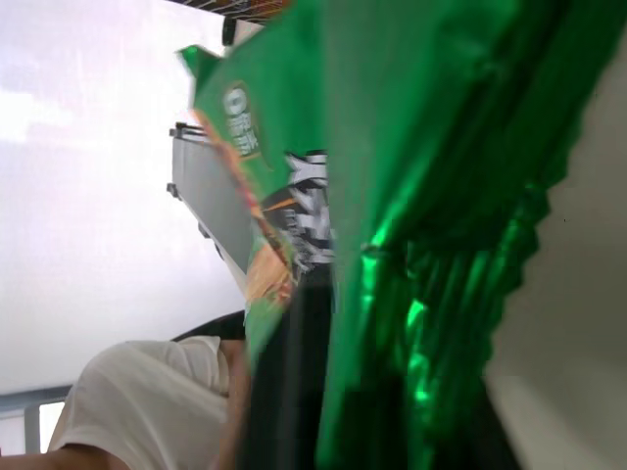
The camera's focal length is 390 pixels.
Measured from the camera, point (252,160) is 12.0 centimeters away.
From the lens, point (585,33) is about 7.6 centimeters away.
The distance between the lens and point (252,161) is 12.0 centimeters.
Of point (56,68) and point (75,302), the shallower in depth is point (56,68).
From the viewpoint of this photo, point (426,103) is 6.8 centimeters away.
Along the camera's viewing axis, point (495,17) is 6.3 centimeters out.
